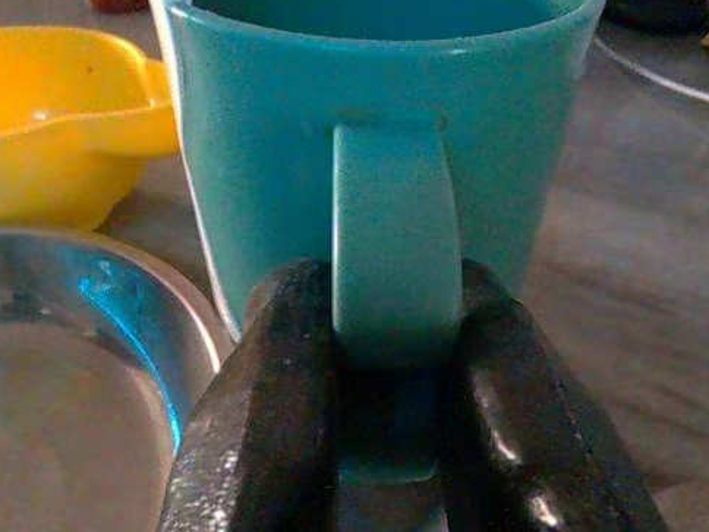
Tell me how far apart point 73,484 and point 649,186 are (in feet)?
0.790

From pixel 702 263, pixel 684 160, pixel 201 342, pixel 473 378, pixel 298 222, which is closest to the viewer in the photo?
pixel 473 378

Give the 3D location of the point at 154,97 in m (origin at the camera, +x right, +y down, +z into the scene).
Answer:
(-0.070, -0.059, 0.206)

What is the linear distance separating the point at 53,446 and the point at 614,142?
0.265m

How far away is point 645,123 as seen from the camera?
0.301m

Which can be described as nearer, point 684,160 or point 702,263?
point 702,263

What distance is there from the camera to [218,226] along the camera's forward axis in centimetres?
10.9

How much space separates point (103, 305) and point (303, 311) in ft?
0.366

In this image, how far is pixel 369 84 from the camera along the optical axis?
0.076m

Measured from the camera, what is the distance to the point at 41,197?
17.6 cm

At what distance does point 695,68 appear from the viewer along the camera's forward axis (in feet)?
1.186

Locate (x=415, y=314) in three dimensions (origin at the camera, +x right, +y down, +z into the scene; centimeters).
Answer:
(0.7, 0.5, 6.8)

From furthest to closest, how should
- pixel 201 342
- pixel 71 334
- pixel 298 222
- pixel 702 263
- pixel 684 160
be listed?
pixel 684 160 > pixel 702 263 > pixel 71 334 > pixel 201 342 > pixel 298 222

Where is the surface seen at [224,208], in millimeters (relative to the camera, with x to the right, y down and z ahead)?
(-23, -10, 103)

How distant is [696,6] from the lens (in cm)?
40.3

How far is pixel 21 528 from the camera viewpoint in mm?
128

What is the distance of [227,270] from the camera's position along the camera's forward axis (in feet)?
0.388

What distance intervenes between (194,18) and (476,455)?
0.070 metres

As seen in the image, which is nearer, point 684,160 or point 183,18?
point 183,18

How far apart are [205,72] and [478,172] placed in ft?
0.142

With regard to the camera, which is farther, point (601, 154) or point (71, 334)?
point (601, 154)

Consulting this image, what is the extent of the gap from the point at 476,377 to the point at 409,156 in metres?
0.029

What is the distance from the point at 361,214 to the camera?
7.0 centimetres
